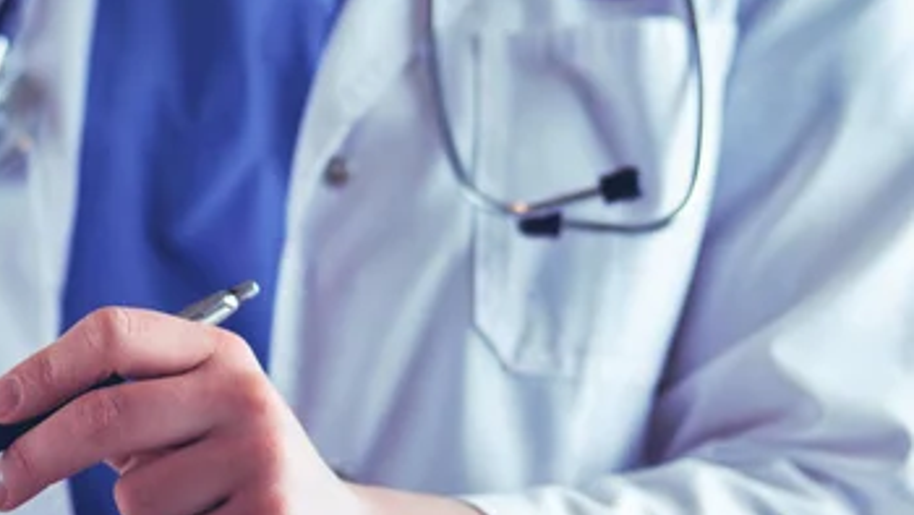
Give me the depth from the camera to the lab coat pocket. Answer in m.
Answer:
1.204 m
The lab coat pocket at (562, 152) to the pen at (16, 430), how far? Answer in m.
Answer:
0.343 m
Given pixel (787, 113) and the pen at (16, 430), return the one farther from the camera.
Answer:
pixel (787, 113)
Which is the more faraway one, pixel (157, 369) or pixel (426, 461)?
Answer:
pixel (426, 461)
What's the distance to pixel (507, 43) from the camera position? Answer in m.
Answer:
1.221 m
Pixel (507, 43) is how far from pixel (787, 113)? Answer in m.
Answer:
0.120 m
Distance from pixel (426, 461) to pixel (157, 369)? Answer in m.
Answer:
0.285 m
